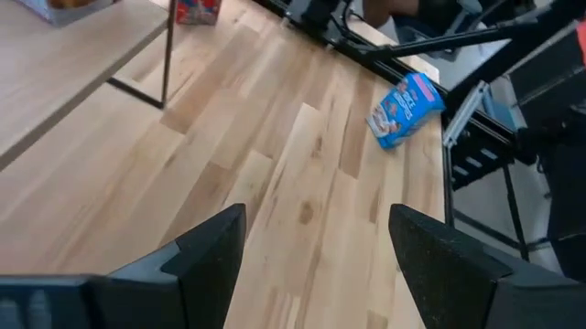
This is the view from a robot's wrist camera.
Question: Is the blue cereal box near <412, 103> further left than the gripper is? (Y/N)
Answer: N

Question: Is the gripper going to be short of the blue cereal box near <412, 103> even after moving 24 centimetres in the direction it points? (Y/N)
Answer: Y

